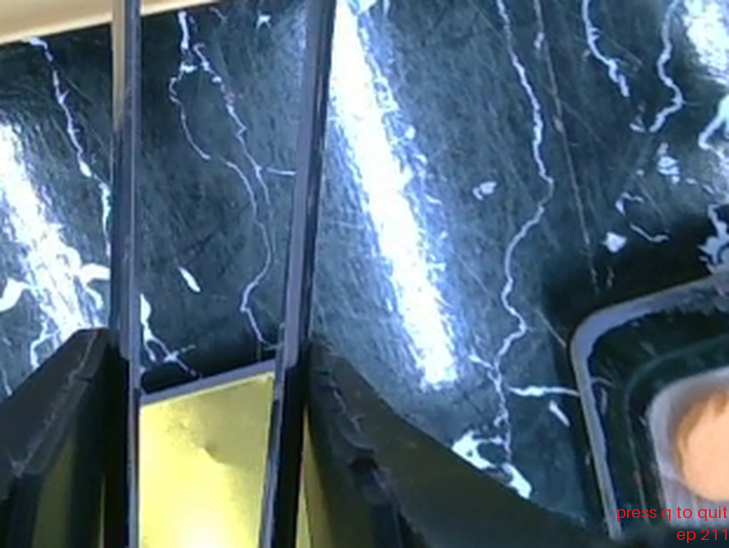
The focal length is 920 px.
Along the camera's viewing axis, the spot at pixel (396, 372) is 327 mm out.
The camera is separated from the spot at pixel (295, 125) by 291 mm.
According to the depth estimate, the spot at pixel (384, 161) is 301 mm from the camera.
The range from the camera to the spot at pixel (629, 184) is 318 mm.
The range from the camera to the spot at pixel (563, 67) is 301 mm.
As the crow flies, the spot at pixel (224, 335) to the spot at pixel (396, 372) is 62 mm.
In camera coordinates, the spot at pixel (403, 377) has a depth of 328 mm.
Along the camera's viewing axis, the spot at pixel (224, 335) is 312 mm out.
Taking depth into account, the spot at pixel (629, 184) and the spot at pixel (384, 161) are 82 mm apart.
